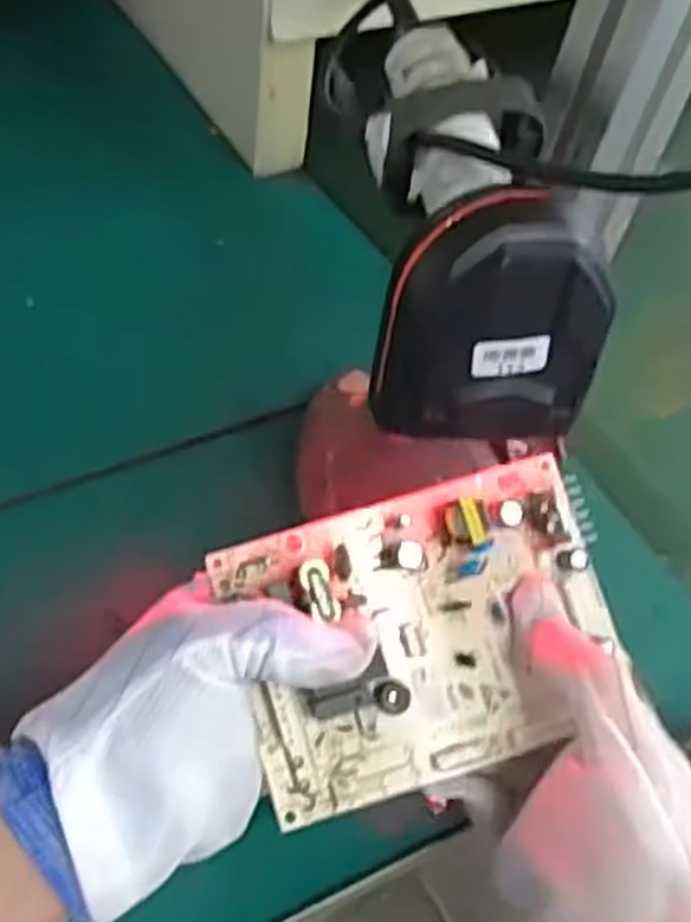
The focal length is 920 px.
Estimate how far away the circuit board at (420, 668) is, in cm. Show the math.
Endpoints: (256, 707), (605, 598)
Real size ≈ 13.2 cm
Apparent size = sqrt((605 - 256)^2 + (707 - 598)^2) = 366 px
Depth = focal length * real size / apparent size = 920 * 13.2 / 366 = 33.2 cm
